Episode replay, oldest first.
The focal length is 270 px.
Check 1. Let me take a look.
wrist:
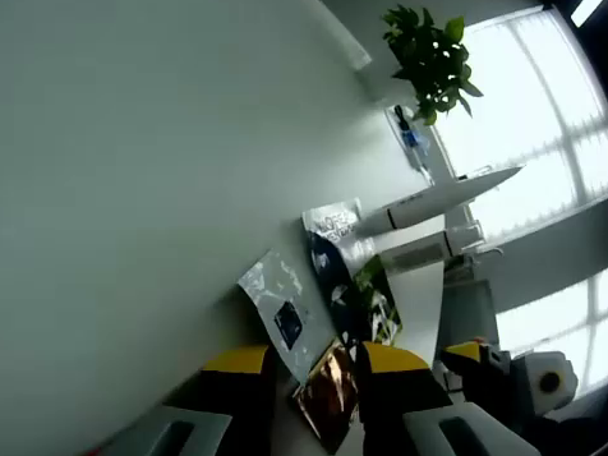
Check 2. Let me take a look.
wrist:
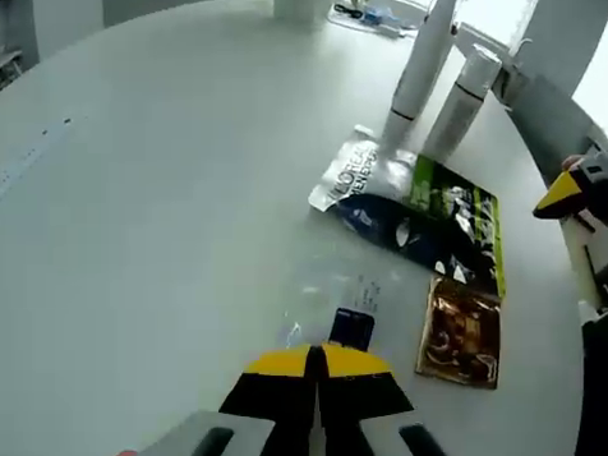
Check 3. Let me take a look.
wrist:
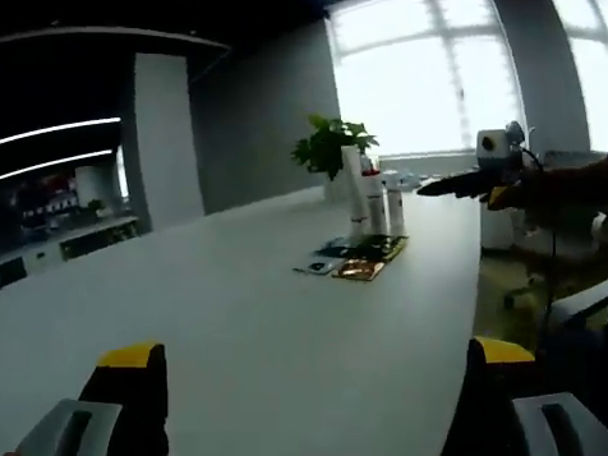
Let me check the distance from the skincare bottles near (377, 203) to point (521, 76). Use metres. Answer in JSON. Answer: {"result_m": 2.251}
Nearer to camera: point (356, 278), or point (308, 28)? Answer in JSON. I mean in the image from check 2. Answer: {"result": "point (356, 278)"}
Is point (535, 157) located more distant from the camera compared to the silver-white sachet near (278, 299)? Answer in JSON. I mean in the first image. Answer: {"result": true}
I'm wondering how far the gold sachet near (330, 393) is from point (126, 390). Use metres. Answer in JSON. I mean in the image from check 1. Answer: {"result_m": 0.130}
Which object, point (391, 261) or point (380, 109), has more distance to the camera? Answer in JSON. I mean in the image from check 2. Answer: {"result": "point (380, 109)"}
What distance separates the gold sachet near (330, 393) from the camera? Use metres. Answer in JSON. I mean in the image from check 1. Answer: {"result_m": 0.158}
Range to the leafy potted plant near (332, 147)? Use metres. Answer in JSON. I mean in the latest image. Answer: {"result_m": 1.056}
